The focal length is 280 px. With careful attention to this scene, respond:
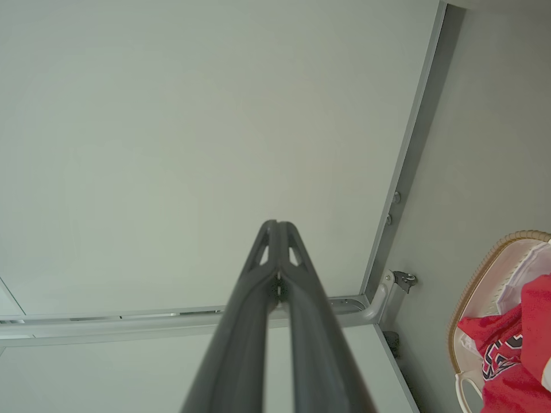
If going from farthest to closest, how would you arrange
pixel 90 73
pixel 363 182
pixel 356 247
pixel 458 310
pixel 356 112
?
pixel 356 247 → pixel 363 182 → pixel 356 112 → pixel 90 73 → pixel 458 310

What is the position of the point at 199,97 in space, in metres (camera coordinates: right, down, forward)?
(-0.168, -0.241, 0.615)

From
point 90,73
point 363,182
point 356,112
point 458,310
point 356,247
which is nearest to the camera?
point 458,310

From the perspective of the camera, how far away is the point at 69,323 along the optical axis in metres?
0.844

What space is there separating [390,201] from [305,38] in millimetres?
493

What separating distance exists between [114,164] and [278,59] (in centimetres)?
45.0

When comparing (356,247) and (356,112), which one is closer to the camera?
(356,112)

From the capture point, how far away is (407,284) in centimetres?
78.0

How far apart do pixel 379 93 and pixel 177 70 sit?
0.454m

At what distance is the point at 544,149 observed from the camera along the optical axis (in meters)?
0.453

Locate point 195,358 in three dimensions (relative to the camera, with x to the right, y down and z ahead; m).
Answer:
(-0.225, 0.427, 0.782)

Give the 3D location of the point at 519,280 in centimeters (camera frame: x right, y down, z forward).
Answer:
(35.8, 10.9, 41.1)

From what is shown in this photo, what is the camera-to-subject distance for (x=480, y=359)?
0.466 m

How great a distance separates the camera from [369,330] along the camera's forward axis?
2.905 feet

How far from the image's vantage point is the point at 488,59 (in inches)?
21.63

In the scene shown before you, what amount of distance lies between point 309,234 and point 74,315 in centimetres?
83.2

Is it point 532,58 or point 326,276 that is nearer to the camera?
point 532,58

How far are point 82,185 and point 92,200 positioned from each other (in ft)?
0.148

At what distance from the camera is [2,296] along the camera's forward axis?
0.806 meters

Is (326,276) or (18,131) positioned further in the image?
(326,276)

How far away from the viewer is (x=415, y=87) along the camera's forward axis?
65.7 cm

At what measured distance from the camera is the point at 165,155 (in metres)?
0.670

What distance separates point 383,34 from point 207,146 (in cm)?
45.5
